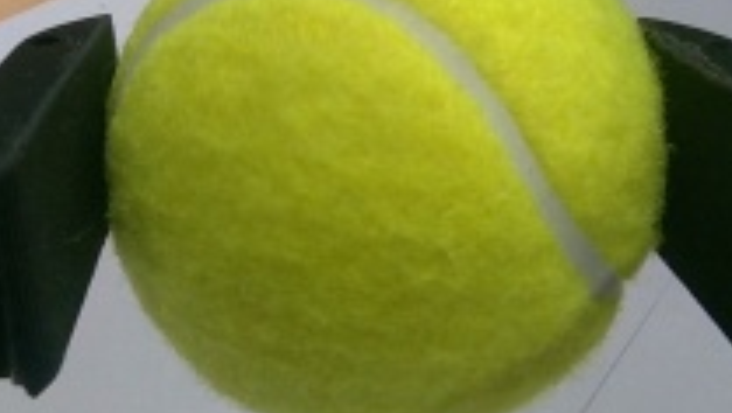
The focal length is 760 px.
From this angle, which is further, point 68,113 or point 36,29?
point 36,29

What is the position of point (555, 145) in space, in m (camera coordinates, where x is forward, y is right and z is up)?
(0.081, 0.020, 0.007)

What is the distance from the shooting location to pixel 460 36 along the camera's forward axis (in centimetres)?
7.8

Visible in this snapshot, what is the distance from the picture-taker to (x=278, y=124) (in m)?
0.080

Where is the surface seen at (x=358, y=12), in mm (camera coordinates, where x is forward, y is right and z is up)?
(78, -1, 20)

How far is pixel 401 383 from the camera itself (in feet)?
0.290

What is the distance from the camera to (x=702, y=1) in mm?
461

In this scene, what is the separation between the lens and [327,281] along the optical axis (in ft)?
0.272

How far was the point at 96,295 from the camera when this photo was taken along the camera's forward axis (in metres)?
0.265

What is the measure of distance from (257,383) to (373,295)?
21 millimetres

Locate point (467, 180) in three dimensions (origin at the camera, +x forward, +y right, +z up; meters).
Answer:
(0.079, 0.010, 0.003)

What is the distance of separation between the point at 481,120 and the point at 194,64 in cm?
3.2

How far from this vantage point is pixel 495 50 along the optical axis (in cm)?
7.9

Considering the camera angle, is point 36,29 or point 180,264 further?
point 36,29

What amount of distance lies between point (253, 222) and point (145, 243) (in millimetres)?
18

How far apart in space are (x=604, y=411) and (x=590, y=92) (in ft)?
0.714

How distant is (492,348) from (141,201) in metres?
0.044

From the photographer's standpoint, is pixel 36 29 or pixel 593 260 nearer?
pixel 593 260

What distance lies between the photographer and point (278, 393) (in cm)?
9.3

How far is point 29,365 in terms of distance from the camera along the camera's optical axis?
0.083 m

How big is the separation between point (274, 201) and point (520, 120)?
27mm
